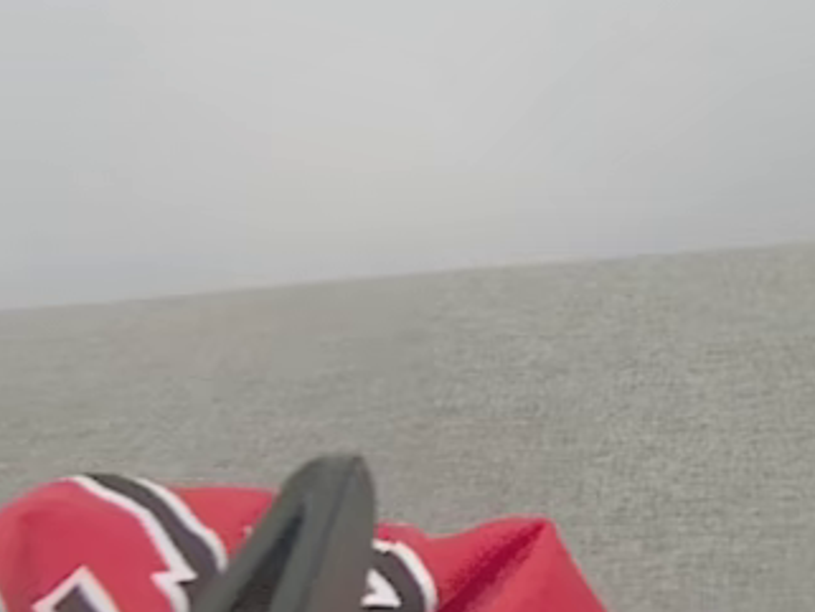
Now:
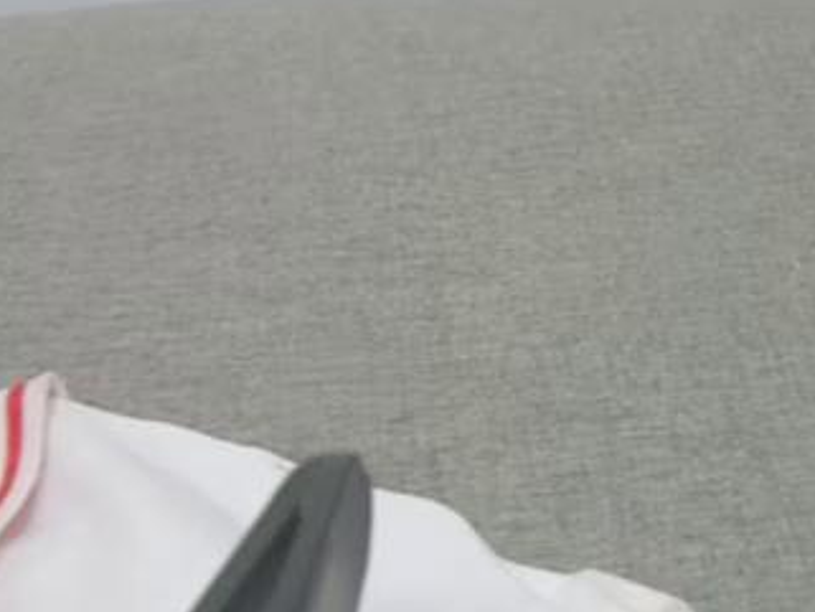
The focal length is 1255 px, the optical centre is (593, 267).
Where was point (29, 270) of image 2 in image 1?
[694, 464]
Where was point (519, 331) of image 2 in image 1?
out of view
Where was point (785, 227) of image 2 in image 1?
out of view
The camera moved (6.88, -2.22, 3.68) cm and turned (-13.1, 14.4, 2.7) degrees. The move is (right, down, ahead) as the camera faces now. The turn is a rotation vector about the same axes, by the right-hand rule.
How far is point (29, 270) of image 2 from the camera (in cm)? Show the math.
In image 1: (694, 464)
Lens distortion: small
Corrected for the turn = (694, 464) rotated by (13.1, -14.4, -2.7) degrees = (378, 177)
Parallax in x = 378 − 29 = 349 px
Pixels from centre = 378 − 593 = -215 px
Depth = (focal length × move right − pixels from centre × move ahead) / parallax = (1255 × 6.88 − (-215) × 3.68) / 349 = (8634.4 − (-791.2)) / 349 = 9425.6 / 349 = 27.0 cm
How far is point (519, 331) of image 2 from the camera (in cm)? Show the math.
In image 1: out of view, so can't triangulate
Estimated depth ≈ 25.6 cm
